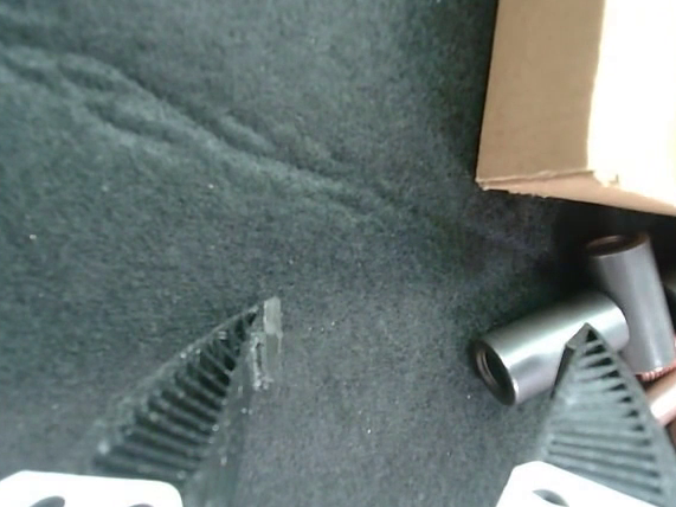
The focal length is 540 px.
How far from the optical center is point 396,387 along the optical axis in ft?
0.430

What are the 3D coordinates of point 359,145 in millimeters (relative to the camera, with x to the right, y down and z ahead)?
(5, -25, 125)

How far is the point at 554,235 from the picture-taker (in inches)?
5.52

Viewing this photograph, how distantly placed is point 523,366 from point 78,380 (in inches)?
3.80

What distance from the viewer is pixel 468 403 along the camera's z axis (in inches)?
5.38

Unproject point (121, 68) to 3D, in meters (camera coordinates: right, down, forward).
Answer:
(-0.045, -0.038, 0.110)

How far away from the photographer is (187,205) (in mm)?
115

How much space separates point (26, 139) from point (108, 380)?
0.052 metres

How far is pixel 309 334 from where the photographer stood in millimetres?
124

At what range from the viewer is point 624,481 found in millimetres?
81

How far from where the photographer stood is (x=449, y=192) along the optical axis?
0.431 ft

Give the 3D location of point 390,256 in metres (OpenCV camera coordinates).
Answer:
(0.012, 0.001, 0.128)

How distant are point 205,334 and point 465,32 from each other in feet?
0.307

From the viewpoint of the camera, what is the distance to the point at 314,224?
12.3 cm

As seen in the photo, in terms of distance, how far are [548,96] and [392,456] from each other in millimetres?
89

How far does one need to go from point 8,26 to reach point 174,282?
6.0 centimetres

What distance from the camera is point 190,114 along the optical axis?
114mm
